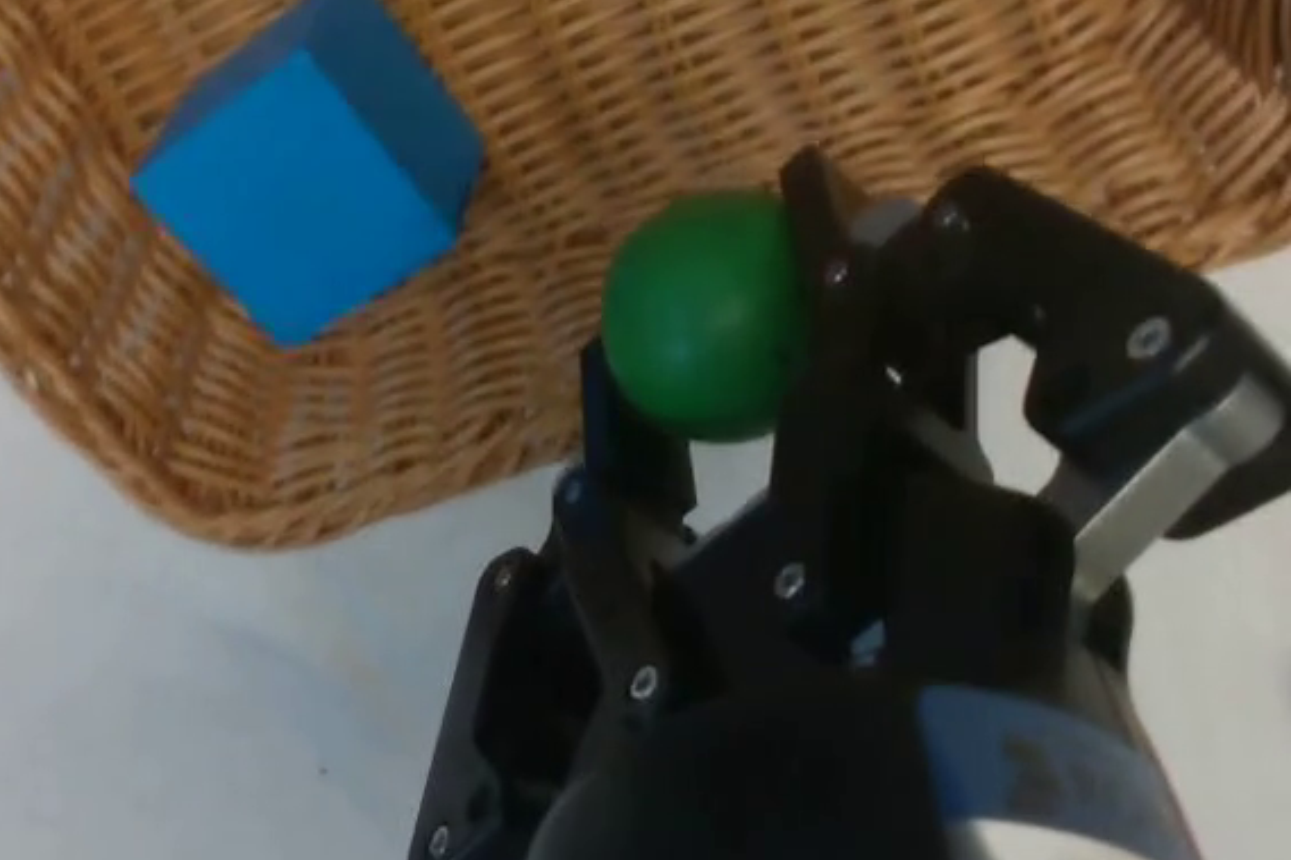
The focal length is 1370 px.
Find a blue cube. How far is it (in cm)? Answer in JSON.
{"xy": [316, 166], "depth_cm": 28.1}
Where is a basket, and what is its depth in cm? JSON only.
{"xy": [638, 64], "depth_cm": 31.8}
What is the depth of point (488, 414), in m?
0.33
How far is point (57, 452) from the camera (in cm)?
41.7
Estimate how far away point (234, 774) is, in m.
0.50
